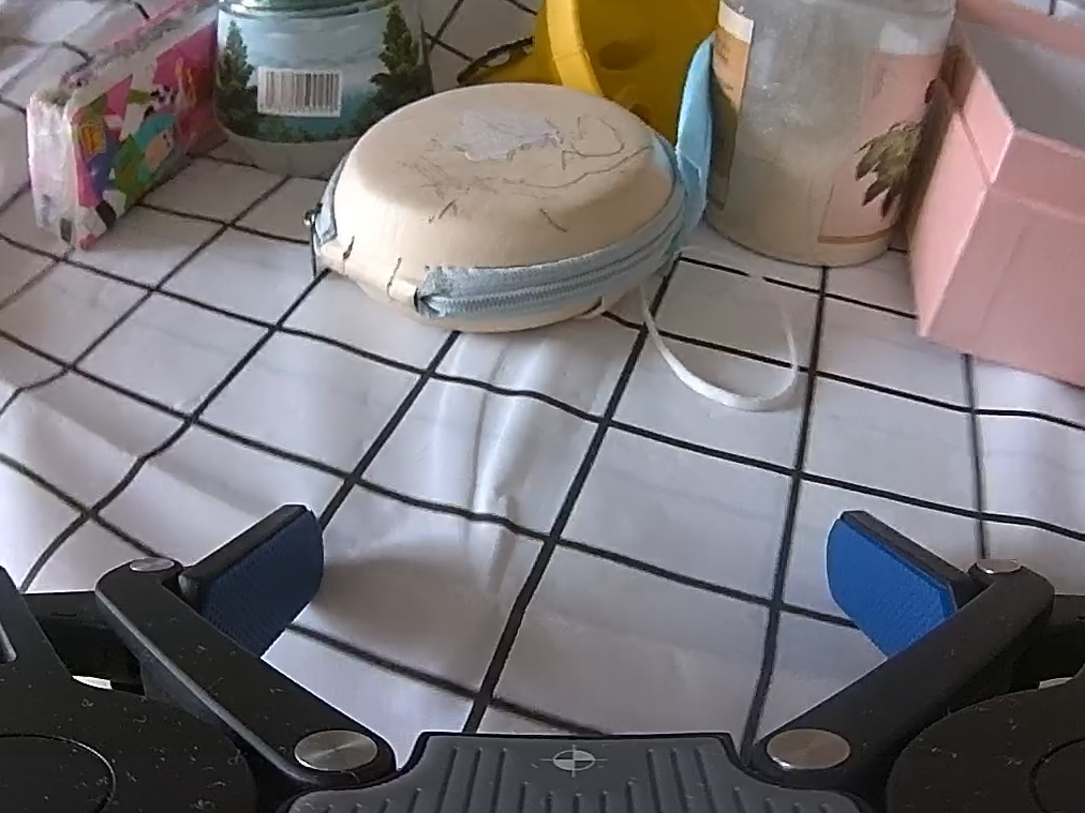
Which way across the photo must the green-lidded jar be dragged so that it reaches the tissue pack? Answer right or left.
left

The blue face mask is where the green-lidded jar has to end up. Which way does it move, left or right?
right

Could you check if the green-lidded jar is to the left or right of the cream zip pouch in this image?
left

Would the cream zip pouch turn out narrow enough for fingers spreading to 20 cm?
yes

